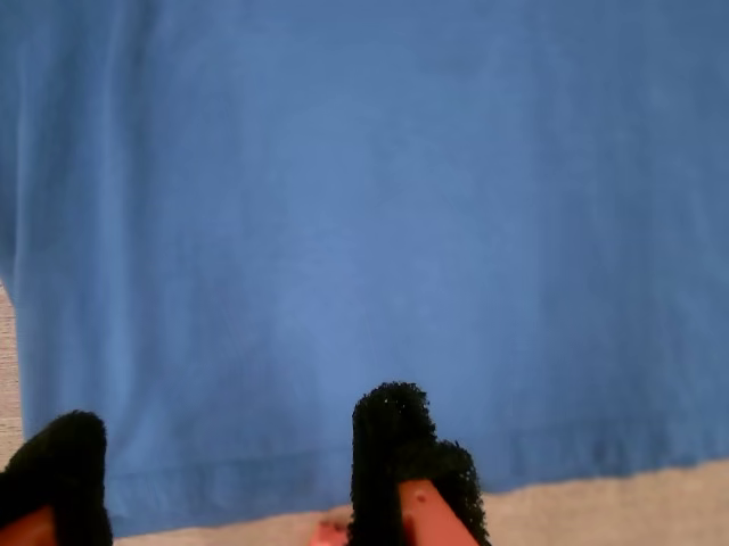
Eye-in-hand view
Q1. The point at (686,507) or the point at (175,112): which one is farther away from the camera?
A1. the point at (686,507)

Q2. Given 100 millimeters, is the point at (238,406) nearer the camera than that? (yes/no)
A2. no

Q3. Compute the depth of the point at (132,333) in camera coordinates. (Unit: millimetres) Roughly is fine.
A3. approximately 212 millimeters

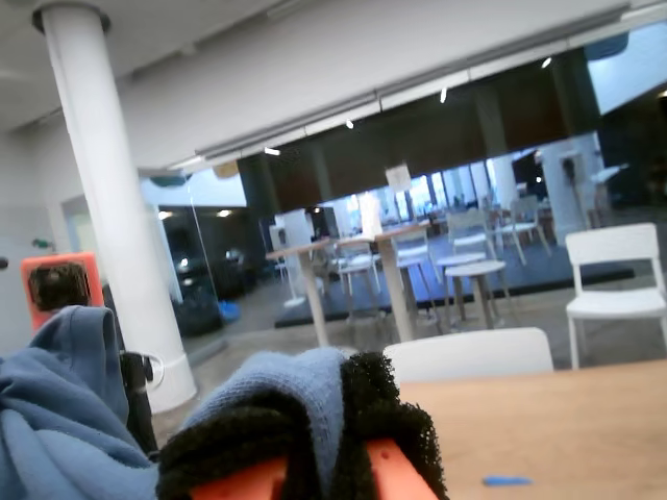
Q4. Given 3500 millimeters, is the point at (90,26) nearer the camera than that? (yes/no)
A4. yes

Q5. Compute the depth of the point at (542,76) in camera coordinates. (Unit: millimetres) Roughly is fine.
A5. approximately 2698 millimeters

